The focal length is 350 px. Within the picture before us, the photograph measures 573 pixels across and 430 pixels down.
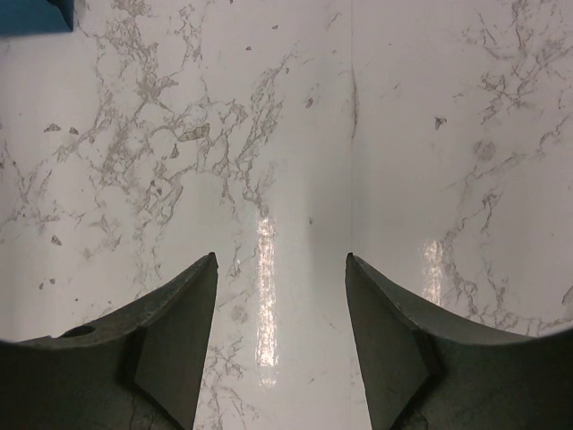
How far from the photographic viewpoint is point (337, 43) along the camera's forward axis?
232 mm

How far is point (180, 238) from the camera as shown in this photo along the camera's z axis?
0.259m

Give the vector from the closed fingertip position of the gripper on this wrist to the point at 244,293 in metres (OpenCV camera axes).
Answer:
(-0.027, 0.034, 0.100)

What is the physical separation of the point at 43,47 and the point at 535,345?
14.36 inches

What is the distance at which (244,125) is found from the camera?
0.247 metres

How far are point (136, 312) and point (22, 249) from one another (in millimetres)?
274

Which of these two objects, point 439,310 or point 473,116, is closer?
point 439,310

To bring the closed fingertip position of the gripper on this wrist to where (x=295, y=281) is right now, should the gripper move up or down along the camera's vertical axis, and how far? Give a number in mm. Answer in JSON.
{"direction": "down", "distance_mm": 25}

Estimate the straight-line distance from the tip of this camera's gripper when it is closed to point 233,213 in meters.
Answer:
0.109

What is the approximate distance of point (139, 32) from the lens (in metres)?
0.263

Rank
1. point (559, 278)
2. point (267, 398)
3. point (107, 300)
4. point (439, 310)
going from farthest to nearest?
1. point (107, 300)
2. point (267, 398)
3. point (559, 278)
4. point (439, 310)

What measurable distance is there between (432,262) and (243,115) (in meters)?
0.162

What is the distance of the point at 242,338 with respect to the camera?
25.1cm

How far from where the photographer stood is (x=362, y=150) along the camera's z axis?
0.754 ft

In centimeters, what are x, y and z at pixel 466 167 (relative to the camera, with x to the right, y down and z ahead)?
(11.3, -3.0, 21.6)

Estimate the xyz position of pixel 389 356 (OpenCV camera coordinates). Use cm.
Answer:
(2.7, 3.7, 9.0)

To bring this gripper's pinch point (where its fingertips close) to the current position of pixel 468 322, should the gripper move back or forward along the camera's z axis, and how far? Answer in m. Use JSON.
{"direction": "back", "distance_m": 0.069}

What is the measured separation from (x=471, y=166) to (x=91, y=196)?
0.276 m

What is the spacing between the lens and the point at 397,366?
8.4 cm

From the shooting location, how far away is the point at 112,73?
26.9 centimetres

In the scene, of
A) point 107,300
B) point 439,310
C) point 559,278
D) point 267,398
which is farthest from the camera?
point 107,300

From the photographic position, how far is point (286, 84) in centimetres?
24.0

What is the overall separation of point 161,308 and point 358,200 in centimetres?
16.6

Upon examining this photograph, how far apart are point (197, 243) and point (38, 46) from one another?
0.212 m

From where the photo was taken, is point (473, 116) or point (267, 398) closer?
point (473, 116)

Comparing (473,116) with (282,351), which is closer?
(473,116)

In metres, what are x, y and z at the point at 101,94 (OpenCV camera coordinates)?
(-0.144, -0.095, 0.272)
